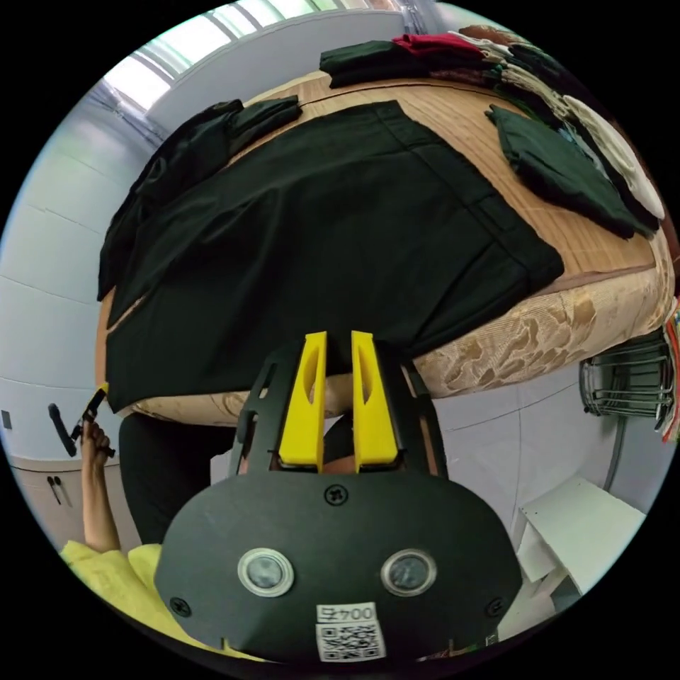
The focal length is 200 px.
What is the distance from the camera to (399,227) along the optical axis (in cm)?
14.4

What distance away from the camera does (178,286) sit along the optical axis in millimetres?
223

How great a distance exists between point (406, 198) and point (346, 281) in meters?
0.100

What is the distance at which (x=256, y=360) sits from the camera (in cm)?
17.2

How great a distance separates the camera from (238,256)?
18.3cm

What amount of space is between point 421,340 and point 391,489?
0.111 meters

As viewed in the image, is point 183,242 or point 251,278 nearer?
point 251,278

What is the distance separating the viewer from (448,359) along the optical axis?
0.464 feet

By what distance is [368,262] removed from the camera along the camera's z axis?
0.147 meters

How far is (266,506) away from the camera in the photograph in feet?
0.134

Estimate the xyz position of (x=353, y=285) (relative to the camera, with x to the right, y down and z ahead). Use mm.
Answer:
(11, -47, 150)

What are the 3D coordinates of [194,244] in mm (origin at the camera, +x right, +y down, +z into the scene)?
(-190, -132, 195)

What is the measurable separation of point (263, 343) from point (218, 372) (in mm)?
71

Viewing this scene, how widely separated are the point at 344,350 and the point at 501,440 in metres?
0.738

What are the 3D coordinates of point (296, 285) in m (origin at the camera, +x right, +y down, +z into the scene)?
(-0.038, -0.052, 0.162)

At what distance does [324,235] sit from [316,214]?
0.088ft

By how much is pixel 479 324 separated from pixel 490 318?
0.037 ft

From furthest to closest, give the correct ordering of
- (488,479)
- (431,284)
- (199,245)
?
(488,479), (199,245), (431,284)

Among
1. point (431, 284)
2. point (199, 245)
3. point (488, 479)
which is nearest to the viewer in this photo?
point (431, 284)

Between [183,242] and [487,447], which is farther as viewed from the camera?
[487,447]

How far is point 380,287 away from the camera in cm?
14.5

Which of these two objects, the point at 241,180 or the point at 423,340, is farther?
the point at 241,180

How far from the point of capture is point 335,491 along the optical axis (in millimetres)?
47
